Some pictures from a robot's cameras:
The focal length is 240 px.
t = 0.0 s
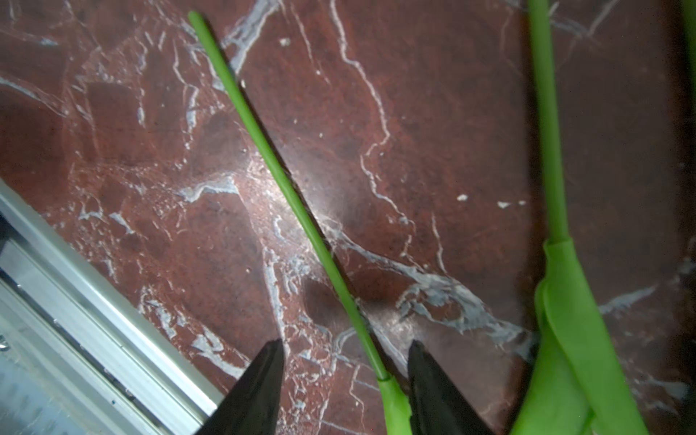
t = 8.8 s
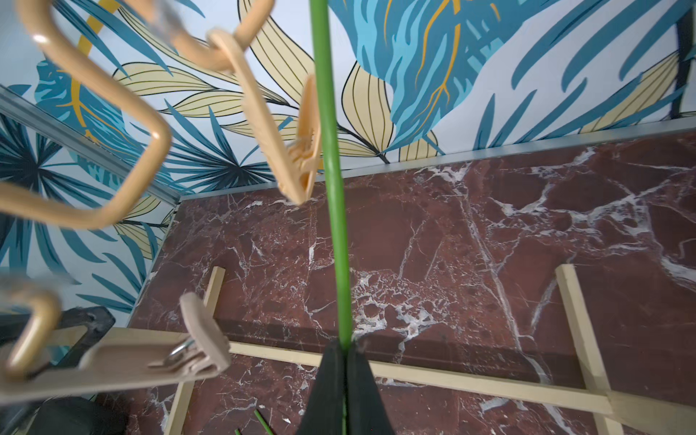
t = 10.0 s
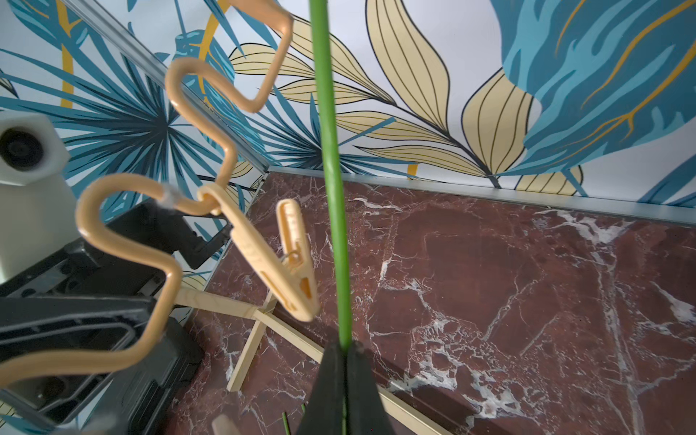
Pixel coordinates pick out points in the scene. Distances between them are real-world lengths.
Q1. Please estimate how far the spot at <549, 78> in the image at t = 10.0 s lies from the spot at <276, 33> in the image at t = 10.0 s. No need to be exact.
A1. 14 in

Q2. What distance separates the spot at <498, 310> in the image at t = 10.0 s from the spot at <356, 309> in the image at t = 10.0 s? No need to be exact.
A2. 9 in

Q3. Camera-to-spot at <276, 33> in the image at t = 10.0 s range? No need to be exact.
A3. 14 in

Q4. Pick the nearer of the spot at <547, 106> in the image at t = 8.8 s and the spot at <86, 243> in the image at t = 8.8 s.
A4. the spot at <547, 106> in the image at t = 8.8 s

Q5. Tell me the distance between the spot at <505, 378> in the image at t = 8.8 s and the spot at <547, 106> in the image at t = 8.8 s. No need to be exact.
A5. 15 in

